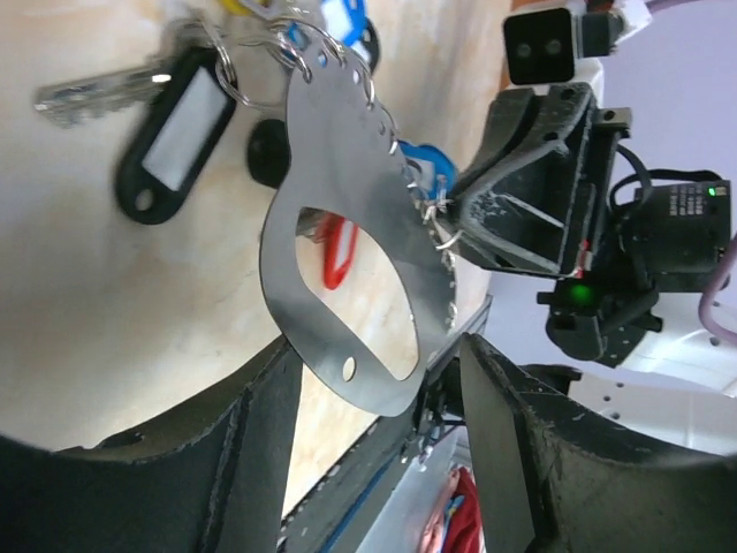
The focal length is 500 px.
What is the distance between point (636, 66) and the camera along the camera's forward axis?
71.4 centimetres

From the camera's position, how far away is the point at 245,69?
0.146m

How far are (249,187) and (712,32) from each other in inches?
31.06

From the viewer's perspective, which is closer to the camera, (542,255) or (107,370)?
(107,370)

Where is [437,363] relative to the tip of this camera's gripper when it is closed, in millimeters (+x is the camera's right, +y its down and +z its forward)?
(71, 75, 390)

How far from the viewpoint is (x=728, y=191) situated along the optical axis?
0.284 metres

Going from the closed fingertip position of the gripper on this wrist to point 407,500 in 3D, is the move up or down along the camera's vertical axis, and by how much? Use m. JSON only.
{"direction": "down", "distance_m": 0.244}

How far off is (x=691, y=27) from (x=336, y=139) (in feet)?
2.539

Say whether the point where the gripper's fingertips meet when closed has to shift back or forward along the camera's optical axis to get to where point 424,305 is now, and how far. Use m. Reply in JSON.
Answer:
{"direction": "forward", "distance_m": 0.054}

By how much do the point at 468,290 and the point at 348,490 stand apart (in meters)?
0.334

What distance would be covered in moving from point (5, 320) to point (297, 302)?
0.210 feet

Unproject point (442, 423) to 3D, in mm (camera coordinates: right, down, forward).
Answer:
(85, 167, 565)

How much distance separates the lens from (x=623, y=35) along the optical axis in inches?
11.20

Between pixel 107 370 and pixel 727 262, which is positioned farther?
pixel 727 262

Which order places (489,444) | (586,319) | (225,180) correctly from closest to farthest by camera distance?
(489,444) → (225,180) → (586,319)

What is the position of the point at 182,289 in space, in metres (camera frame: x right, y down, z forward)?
(-0.055, 0.004, 0.147)

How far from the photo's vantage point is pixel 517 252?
0.750ft

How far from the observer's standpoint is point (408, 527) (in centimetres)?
63.1

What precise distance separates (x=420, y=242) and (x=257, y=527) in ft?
0.405

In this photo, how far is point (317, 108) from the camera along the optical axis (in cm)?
13.5

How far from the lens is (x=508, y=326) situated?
33.95 inches

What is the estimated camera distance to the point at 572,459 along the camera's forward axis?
6.0 centimetres

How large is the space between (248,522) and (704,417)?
1.558ft

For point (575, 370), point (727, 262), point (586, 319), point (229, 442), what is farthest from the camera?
point (575, 370)

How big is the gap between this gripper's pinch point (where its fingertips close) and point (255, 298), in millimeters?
59

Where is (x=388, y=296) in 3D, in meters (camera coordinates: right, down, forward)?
(0.013, 0.013, 0.331)

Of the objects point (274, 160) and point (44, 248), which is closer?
point (44, 248)
